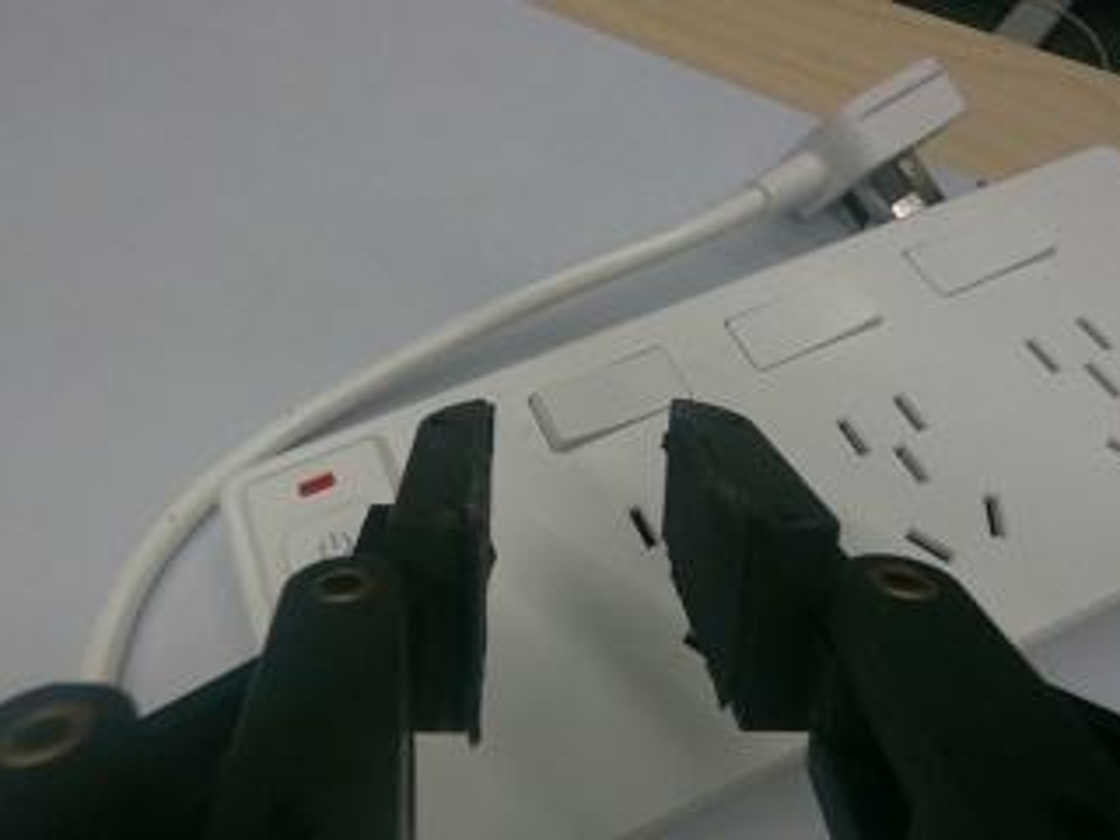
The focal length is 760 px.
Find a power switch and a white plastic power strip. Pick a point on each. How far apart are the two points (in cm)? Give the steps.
Power switch: pixel (582, 407), depth ≈ 14.6 cm
White plastic power strip: pixel (985, 358), depth ≈ 14.8 cm
Offset across the image ≈ 8.0 cm
Depth offset = 14.8 − 14.6 = 0.2 cm
Straight-line distance = √(offset across the image² + depth offset²) = √(8.0² + 0.2²) = 8.0 cm
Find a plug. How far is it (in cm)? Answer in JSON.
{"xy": [852, 162], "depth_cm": 17.4}
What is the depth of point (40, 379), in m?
0.190
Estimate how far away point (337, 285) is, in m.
0.200
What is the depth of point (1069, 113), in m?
0.246
